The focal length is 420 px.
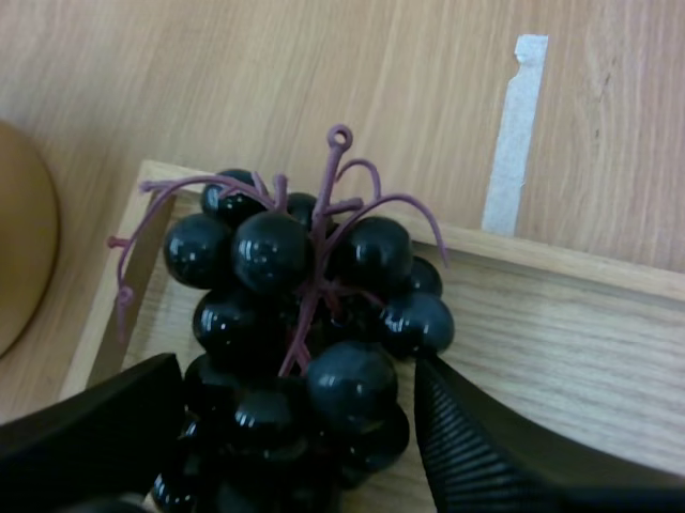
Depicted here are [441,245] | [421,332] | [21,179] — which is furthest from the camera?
[21,179]

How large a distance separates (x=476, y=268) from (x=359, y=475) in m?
0.076

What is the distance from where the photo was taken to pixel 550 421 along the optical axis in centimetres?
13.1

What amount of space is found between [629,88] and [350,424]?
0.160m

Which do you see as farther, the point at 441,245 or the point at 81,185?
the point at 81,185

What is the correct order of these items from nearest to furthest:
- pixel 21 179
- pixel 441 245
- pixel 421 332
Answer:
1. pixel 421 332
2. pixel 441 245
3. pixel 21 179

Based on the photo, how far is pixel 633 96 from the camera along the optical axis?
0.154 m

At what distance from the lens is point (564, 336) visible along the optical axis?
0.135 metres

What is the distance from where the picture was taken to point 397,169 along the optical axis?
0.529 ft

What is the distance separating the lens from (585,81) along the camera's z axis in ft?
0.516

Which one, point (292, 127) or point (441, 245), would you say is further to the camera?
point (292, 127)

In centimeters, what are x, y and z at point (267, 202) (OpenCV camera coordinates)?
(-2.2, -1.6, 11.5)

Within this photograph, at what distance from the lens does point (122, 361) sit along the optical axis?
15.3 cm

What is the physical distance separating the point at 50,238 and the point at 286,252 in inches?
4.95

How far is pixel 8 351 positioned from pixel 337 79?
0.579ft

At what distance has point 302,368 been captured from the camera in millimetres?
106

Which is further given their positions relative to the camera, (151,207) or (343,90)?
(343,90)

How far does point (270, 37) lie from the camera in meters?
0.179

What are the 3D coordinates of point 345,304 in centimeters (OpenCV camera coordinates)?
(0.0, 1.2, 11.5)

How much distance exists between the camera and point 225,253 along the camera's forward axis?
10.8cm

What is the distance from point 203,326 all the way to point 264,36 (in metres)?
0.137

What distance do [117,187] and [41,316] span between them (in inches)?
2.44

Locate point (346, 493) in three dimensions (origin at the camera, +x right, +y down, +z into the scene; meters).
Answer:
(0.000, 0.077, 0.136)
